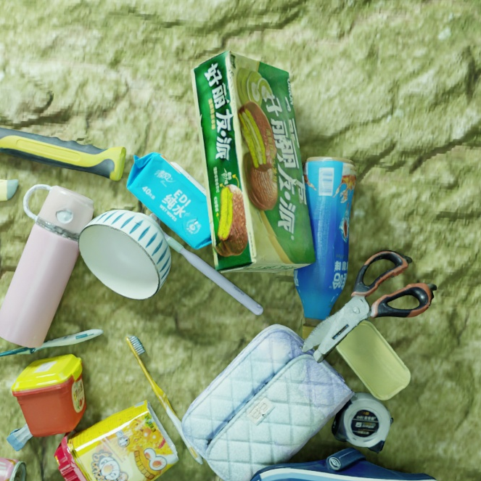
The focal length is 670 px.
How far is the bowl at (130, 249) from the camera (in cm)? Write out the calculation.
Edges: (80, 253), (170, 253)
True span parallel to the image plane ≈ 11.1 cm
Apparent span = 170 − 80 = 90 px
Distance from the camera = focal length × true span ÷ apparent span = 670 × 11.1 ÷ 90 = 82.6 cm
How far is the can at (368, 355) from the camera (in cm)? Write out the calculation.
Edges: (351, 331), (399, 392)
True span parallel to the image plane ≈ 9.4 cm
Apparent span = √((399 − 351)² + (392 − 331)²) = 78 px
Distance from the camera = focal length × true span ÷ apparent span = 670 × 9.4 ÷ 78 = 80.7 cm
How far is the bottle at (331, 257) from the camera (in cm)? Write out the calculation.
Edges: (323, 156), (305, 337)
True span parallel to the image plane ≈ 21.9 cm
Apparent span = √((323 − 305)² + (337 − 156)²) = 182 px
Distance from the camera = focal length × true span ÷ apparent span = 670 × 21.9 ÷ 182 = 80.6 cm
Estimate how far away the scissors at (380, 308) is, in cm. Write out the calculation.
Edges: (401, 255), (318, 362)
True span parallel to the image plane ≈ 15.4 cm
Apparent span = √((401 − 318)² + (362 − 255)²) = 135 px
Distance from the camera = focal length × true span ÷ apparent span = 670 × 15.4 ÷ 135 = 76.4 cm
